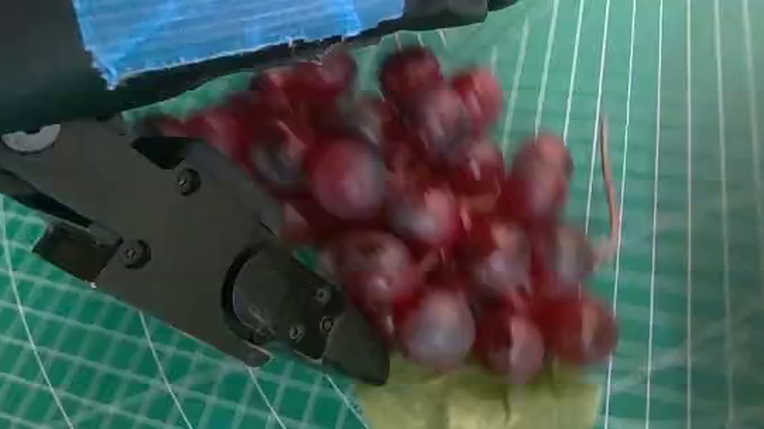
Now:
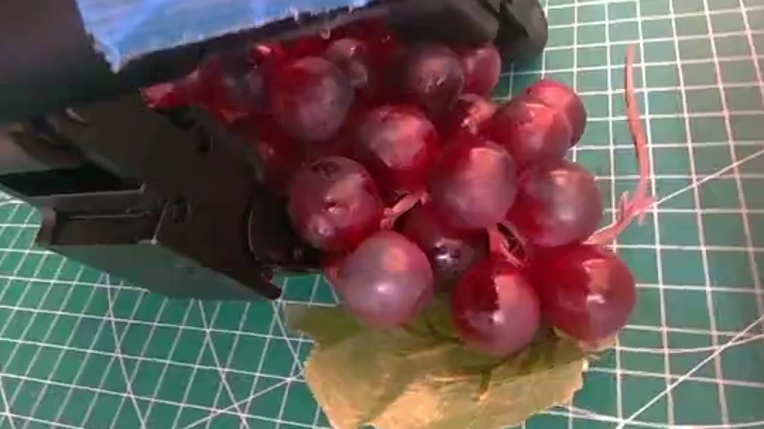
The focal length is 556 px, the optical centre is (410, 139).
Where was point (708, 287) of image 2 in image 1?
[651, 319]
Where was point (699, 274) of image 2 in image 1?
[646, 308]
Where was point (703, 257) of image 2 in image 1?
[652, 294]
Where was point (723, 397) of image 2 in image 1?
[650, 409]
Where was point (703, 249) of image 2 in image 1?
[653, 287]
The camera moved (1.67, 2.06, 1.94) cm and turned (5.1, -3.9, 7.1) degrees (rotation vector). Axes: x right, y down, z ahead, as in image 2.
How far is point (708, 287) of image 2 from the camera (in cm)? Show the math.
Match in image 1: (651, 319)
Lens distortion: small
Corrected for the turn = (651, 319) rotated by (-5.1, 3.9, -7.1) degrees = (731, 347)
Parallax in y = 347 − 287 = 60 px
Pixels from centre = 347 − 139 = 208 px
Depth = (focal length × move down − pixels from centre × move ahead) ÷ parallax = (556 × 2.06 − 208 × 1.94) ÷ 60 = (1145.36 − 403.52) ÷ 60 = 741.84 ÷ 60 = 12.4 cm
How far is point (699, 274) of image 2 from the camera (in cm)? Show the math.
Match in image 1: (646, 308)
Lens distortion: small
Corrected for the turn = (646, 308) rotated by (-5.1, 3.9, -7.1) degrees = (724, 335)
Parallax in y = 335 − 274 = 61 px
Pixels from centre = 335 − 139 = 196 px
Depth = (focal length × move down − pixels from centre × move ahead) ÷ parallax = (556 × 2.06 − 196 × 1.94) ÷ 61 = (1145.36 − 380.24) ÷ 61 = 765.12 ÷ 61 = 12.5 cm
